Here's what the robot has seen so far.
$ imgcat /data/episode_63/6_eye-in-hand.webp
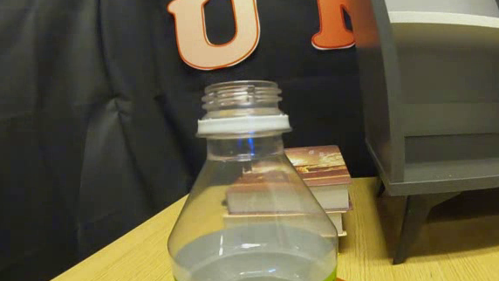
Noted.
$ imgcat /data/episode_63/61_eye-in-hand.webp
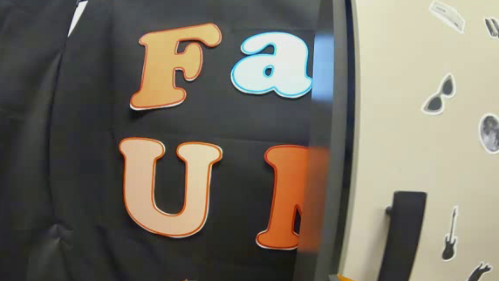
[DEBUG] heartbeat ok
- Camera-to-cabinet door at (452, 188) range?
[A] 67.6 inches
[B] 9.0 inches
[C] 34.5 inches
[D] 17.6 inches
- B
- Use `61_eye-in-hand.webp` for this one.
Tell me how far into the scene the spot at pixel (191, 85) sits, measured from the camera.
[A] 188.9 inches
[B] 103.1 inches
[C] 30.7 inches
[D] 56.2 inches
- C
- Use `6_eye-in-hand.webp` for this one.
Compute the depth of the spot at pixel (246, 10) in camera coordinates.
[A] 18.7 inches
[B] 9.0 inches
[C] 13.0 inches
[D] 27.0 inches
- D
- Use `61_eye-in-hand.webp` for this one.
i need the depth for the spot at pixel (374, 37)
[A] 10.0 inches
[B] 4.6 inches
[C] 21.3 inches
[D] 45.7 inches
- A
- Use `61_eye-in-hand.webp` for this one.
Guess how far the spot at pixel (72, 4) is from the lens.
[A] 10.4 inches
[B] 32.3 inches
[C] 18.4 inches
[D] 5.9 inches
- B
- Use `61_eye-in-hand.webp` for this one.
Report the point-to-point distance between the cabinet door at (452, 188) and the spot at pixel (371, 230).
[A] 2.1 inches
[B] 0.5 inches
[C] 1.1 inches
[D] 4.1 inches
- D
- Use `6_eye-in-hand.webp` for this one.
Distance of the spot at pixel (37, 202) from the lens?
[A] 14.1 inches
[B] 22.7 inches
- B
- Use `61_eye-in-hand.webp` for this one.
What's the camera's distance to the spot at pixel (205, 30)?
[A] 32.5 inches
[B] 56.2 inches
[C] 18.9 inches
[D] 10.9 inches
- A
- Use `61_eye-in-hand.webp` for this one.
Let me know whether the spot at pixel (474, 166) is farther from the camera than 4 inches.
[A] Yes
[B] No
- A
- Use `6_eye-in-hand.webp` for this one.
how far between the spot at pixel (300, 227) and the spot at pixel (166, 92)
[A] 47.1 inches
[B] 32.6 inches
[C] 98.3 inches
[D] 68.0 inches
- B
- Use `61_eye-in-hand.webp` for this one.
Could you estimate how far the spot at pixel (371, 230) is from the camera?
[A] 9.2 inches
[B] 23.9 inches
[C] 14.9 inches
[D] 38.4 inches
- A
